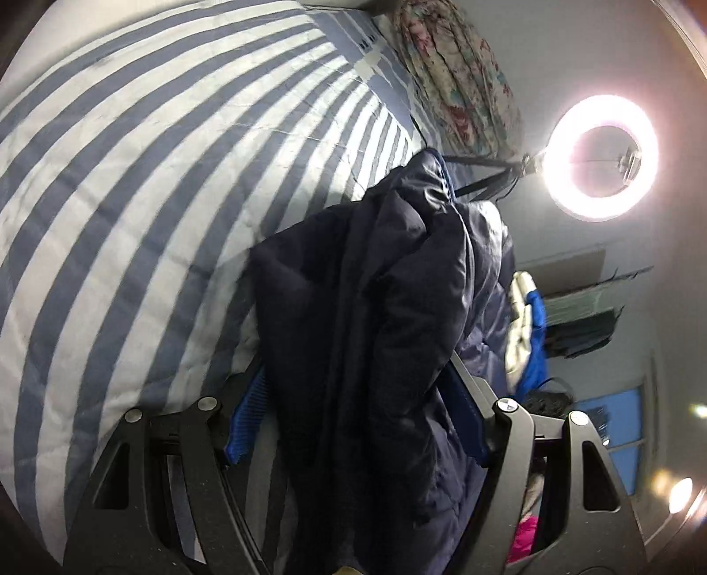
Please report the distance between the lens and the dark navy quilted puffer jacket at column 379, row 319. No need to be exact. Answer: 4 inches
How far off is the point at column 215, row 117 from whoever took this picture? No need to be exact. Answer: 5 inches
The blue-and-cream garment — depth? No need to be exact. Answer: 19 inches
How far off is the blue-and-white striped bed at column 132, row 186 from whoever took this picture? No need to be exact. Answer: 3 inches
